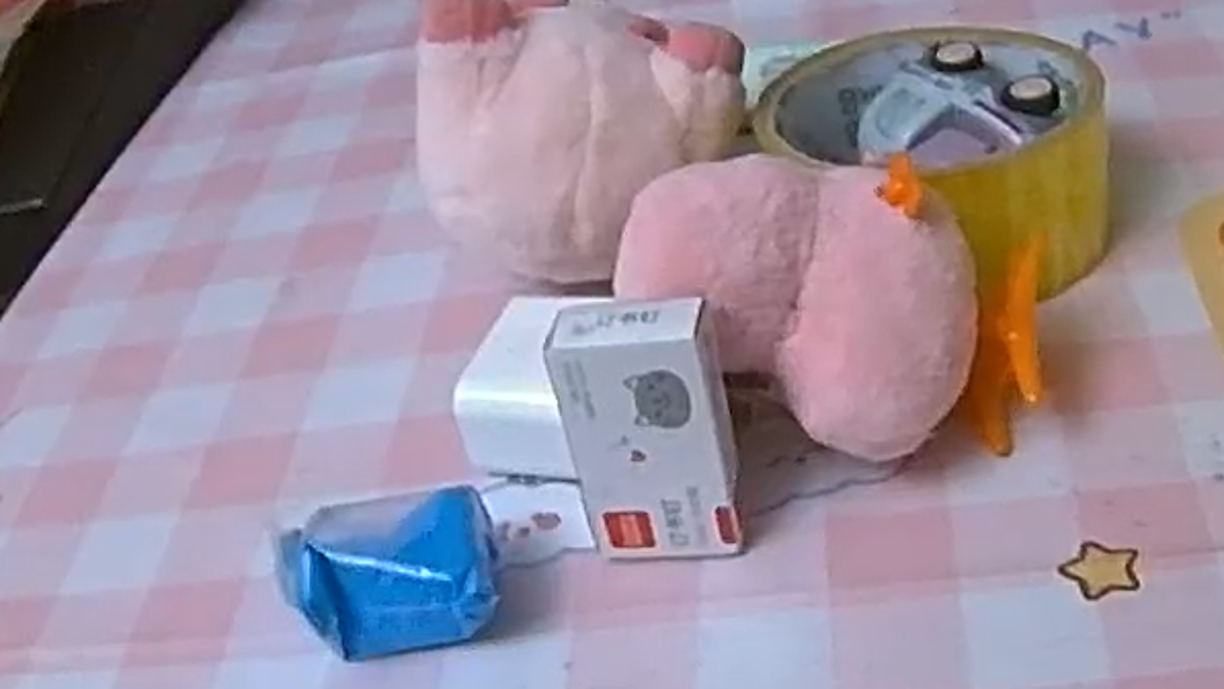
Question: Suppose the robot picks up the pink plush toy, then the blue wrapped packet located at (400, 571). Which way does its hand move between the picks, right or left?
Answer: left

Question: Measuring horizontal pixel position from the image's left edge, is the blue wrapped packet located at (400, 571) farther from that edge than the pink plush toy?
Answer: no

